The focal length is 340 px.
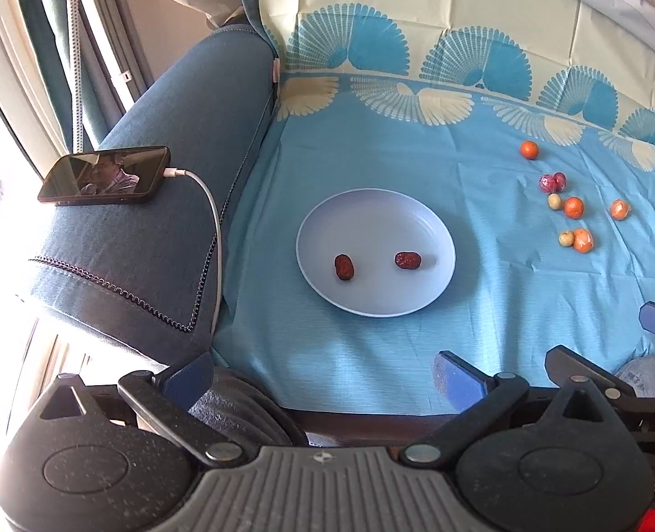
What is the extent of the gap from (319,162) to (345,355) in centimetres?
31.8

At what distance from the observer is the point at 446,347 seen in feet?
1.19

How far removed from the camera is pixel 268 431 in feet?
0.98

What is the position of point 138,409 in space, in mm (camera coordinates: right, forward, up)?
(-50, 73, -37)

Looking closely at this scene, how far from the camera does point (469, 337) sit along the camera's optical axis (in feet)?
1.21

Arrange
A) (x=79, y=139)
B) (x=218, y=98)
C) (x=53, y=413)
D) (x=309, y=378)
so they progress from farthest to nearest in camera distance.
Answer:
(x=79, y=139) → (x=218, y=98) → (x=309, y=378) → (x=53, y=413)

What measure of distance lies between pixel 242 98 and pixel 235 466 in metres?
0.55

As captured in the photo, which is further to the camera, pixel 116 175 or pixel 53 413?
pixel 116 175

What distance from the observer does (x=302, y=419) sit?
1.102 ft

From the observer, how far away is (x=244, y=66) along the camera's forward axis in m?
0.52

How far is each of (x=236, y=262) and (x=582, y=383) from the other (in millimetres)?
383

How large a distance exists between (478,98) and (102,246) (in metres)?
0.76

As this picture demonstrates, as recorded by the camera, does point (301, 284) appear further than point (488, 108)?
No

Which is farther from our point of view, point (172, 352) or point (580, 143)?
point (580, 143)

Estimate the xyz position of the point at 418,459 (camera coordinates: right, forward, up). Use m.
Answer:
(0.018, 0.057, -0.038)

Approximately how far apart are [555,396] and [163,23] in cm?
113.2

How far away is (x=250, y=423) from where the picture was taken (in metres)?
0.28

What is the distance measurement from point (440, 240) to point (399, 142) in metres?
0.24

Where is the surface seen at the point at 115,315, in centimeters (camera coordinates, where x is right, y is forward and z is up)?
(-18.0, 24.6, -4.2)

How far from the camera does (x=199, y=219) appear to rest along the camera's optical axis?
355mm

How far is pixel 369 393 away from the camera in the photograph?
0.34 m

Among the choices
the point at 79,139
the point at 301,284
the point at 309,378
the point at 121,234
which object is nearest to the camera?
the point at 121,234

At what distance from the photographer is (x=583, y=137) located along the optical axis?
59.0 centimetres
